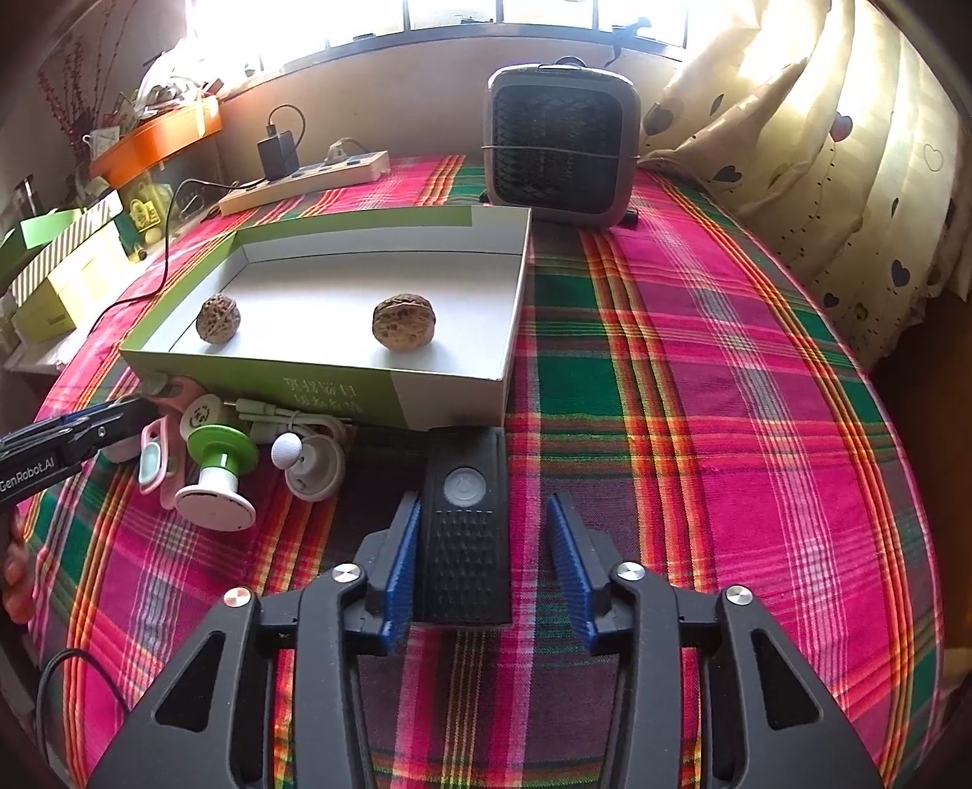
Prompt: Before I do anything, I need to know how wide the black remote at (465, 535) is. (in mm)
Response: roughly 26 mm

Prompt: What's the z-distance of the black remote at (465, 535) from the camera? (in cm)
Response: roughly 10.4 cm

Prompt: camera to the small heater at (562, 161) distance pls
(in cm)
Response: roughly 22.0 cm

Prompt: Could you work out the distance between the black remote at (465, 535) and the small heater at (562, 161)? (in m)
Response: roughly 0.249 m

